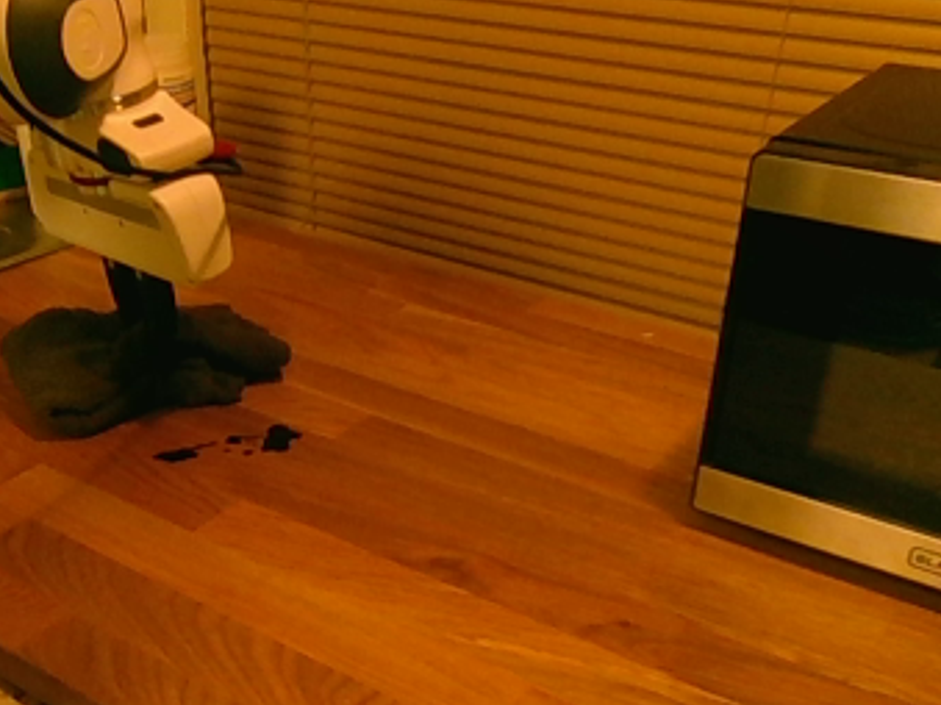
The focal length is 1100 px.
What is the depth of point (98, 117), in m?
0.705
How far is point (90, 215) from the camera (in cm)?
79.0
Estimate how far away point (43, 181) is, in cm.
81.7
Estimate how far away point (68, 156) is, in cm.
72.4
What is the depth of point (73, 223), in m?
0.814
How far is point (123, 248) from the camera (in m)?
0.777
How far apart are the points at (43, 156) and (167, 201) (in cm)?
15.8
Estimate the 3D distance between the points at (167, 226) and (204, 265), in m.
0.034
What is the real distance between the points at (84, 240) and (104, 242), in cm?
2.8
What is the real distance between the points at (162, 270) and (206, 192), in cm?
6.7
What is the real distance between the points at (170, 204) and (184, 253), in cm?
3.3
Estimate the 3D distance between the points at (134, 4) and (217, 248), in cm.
15.8
